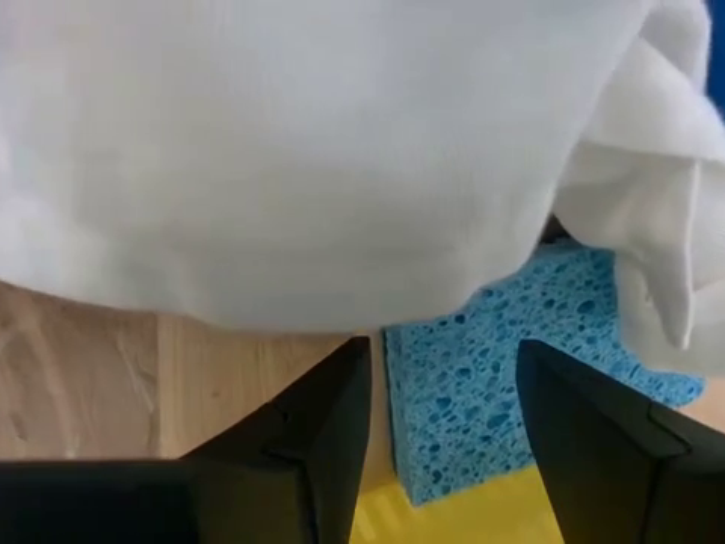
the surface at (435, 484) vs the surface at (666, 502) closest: surface at (666, 502)
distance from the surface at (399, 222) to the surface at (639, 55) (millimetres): 49
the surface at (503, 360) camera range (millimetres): 116
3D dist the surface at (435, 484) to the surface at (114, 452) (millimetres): 78
